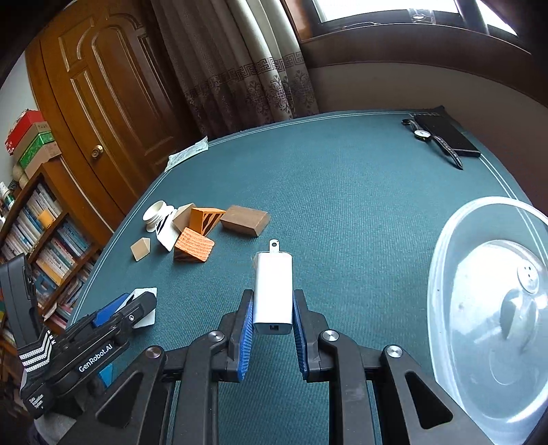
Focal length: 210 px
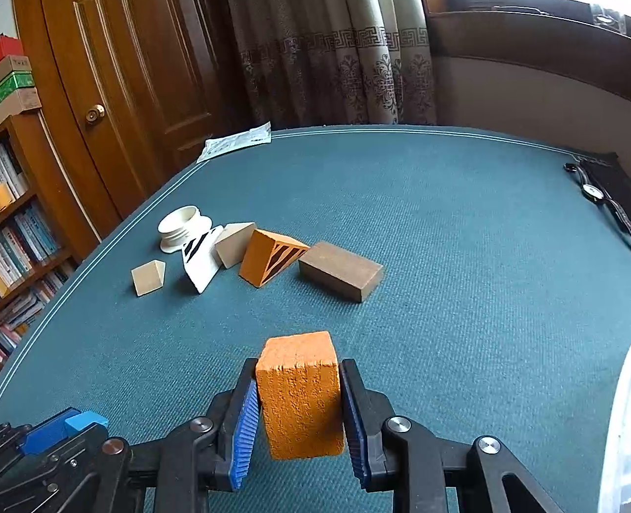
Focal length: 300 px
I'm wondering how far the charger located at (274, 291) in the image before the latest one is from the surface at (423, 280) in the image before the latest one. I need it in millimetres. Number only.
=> 124
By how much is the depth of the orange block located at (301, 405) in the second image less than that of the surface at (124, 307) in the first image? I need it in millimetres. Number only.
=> 44
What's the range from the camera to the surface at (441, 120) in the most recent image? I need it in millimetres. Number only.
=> 646
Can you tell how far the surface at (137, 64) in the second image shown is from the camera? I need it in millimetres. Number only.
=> 760
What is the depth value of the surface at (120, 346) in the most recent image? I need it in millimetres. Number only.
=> 211
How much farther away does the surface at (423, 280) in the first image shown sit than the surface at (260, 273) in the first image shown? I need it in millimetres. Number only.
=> 23
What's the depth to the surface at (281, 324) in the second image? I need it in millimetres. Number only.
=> 201
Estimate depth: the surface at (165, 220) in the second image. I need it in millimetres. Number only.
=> 317
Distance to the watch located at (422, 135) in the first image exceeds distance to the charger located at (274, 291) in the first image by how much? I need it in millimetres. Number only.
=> 150
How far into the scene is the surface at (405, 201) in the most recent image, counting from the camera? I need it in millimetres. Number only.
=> 288
